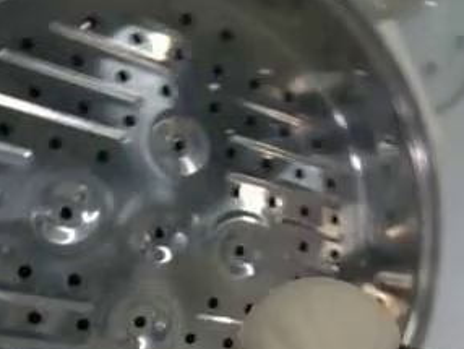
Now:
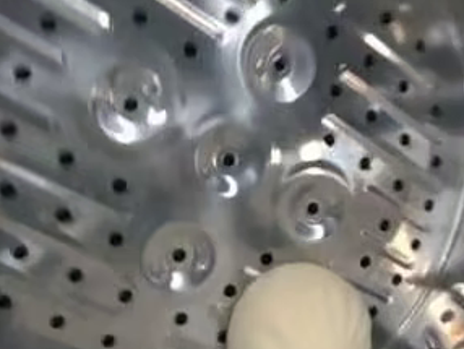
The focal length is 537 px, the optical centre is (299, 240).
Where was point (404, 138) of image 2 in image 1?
[298, 172]
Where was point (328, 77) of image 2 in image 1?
[221, 143]
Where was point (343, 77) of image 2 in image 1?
[233, 139]
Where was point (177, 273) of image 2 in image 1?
[142, 336]
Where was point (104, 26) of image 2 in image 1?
[28, 159]
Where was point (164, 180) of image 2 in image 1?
[110, 265]
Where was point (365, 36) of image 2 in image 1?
[242, 102]
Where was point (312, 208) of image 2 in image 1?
[239, 251]
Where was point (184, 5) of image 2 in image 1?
[88, 123]
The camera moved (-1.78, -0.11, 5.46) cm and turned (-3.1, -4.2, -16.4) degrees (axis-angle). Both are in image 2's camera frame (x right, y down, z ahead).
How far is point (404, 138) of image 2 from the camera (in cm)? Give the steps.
In image 1: (298, 172)
Lens distortion: small
Without the rotation = (298, 172) rotated by (3.1, 4.2, 16.4) degrees = (361, 150)
Shift in x = 361 - 404 = -43 px
Pixels from centre = 361 - 299 = 62 px
Depth = (focal length * move right - pixels from centre * move ahead) / shift = (537 * (-1.78) - 62 * 5.46) / (-43) = (-955.86 - 338.52) / (-43) = -1294.38 / (-43) = 30.1 cm
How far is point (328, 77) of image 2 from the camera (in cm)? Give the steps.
In image 1: (221, 143)
Lens distortion: small
Without the rotation = (221, 143) rotated by (3.1, 4.2, 16.4) degrees = (294, 101)
Shift in x = 294 - 328 = -34 px
Pixels from centre = 294 - 299 = -5 px
Depth = (focal length * move right - pixels from centre * move ahead) / shift = (537 * (-1.78) - (-5) * 5.46) / (-34) = (-955.86 - (-27.3)) / (-34) = -928.56 / (-34) = 27.3 cm
